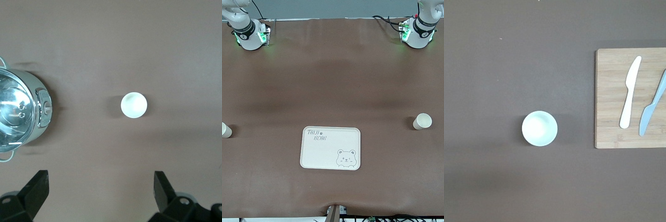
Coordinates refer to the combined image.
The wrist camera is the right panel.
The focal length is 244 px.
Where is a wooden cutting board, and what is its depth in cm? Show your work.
Position in the image: (607, 96)
Edge pixels: (660, 48), (661, 147)
Apparent span = sqrt((661 - 660)^2 + (147 - 48)^2) = 99 px
Real span ≈ 23.9 cm
Distance from the camera = focal length * real span / apparent span = 244 * 23.9 / 99 = 58.9 cm
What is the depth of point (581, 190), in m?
0.627
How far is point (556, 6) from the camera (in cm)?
57.4
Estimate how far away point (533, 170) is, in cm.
62.1
